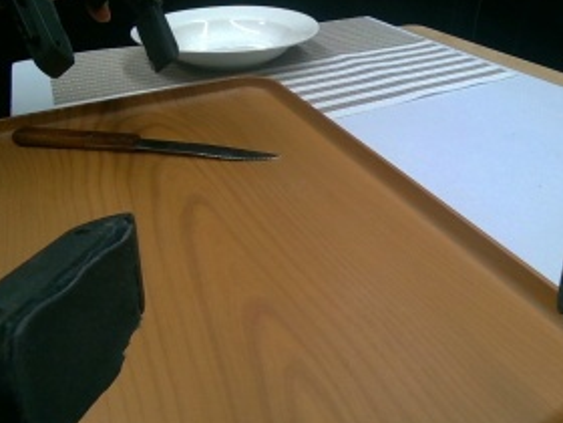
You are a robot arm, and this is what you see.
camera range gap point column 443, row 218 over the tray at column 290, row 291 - 3.2 centimetres
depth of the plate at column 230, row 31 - 56.6 centimetres
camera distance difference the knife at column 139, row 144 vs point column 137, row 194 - 4.8 centimetres
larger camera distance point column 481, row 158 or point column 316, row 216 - point column 481, row 158
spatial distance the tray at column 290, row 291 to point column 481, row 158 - 19.8 centimetres
